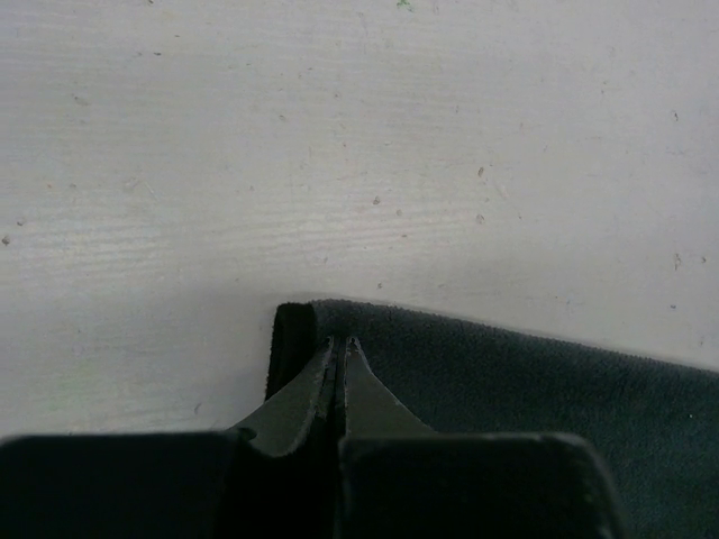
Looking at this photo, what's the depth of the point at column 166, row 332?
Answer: about 14.3 centimetres
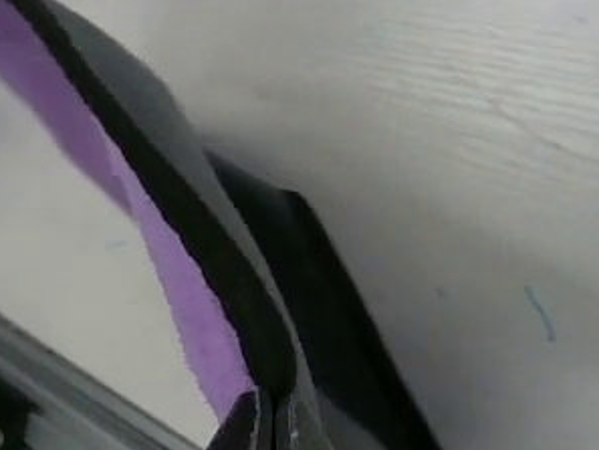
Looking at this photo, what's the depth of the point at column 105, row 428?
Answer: about 46.4 centimetres
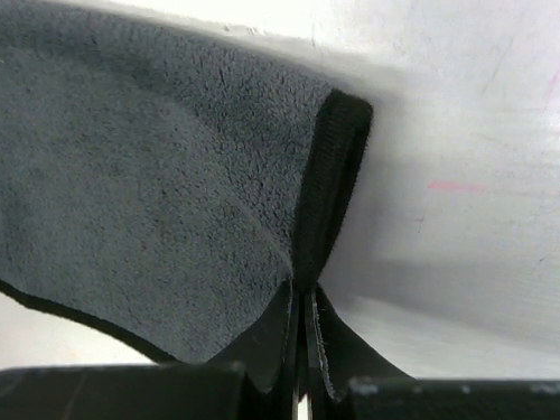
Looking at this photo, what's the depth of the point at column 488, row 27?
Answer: about 10.0 centimetres
